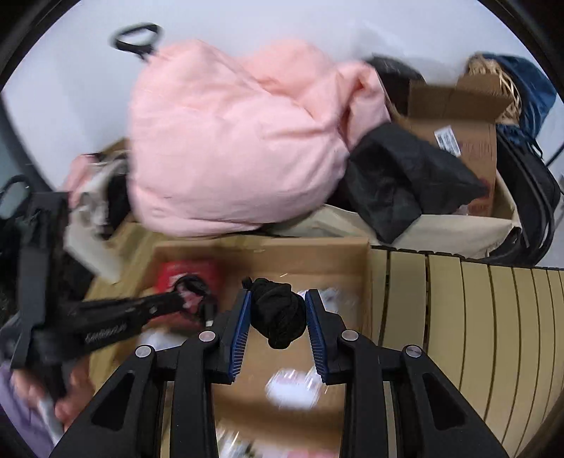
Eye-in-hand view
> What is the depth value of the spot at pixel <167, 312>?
Estimated at 169 millimeters.
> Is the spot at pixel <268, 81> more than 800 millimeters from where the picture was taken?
No
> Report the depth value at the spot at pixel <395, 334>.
208 millimeters or so.
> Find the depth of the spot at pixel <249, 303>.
About 107 millimeters from the camera.
